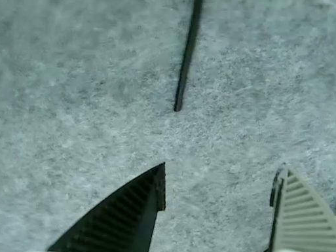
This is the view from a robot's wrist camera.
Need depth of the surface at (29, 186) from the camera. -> 0.186 m or so.
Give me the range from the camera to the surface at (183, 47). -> Around 0.143 m.
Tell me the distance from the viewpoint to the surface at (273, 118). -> 0.158 m, roughly.
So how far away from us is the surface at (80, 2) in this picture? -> It's 0.137 m away.
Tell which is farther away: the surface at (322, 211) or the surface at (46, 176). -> I think the surface at (46, 176).
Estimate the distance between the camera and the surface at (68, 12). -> 0.139 m from the camera.
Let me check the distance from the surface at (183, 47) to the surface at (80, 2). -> Straight line: 0.051 m.
